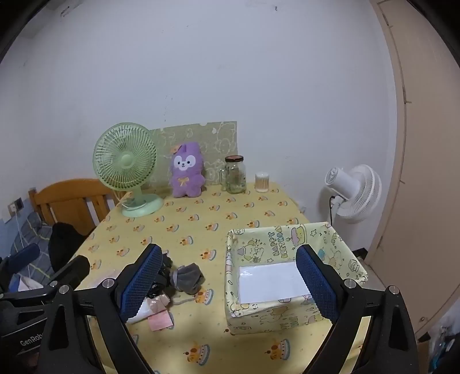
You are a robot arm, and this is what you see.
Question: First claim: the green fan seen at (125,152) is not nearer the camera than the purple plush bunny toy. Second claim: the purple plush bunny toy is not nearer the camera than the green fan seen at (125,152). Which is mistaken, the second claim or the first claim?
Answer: The first claim

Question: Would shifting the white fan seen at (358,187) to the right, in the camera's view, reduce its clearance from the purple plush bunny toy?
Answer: No

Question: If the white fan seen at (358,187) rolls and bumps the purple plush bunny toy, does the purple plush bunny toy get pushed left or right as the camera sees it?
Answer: Left

